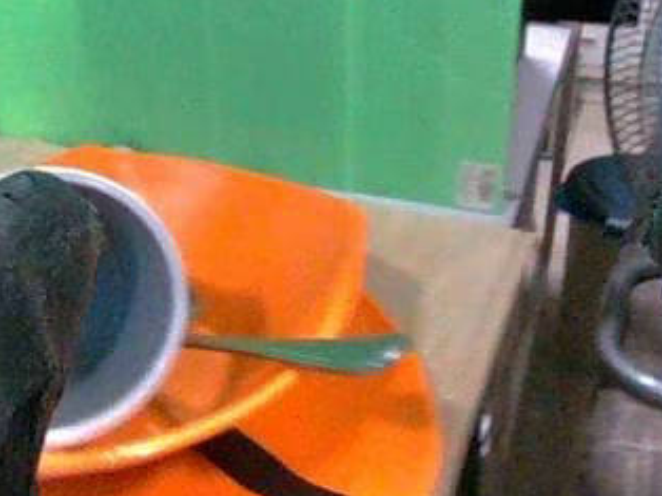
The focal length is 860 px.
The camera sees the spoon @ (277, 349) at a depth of 26.6 centimeters.
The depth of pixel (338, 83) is 44.2 centimeters.
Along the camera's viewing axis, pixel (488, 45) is 40.6 centimeters out.
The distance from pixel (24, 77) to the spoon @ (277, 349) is 33.6 centimeters.
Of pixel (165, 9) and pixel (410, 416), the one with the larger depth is pixel (165, 9).
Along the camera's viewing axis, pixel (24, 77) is 51.8 centimeters out.
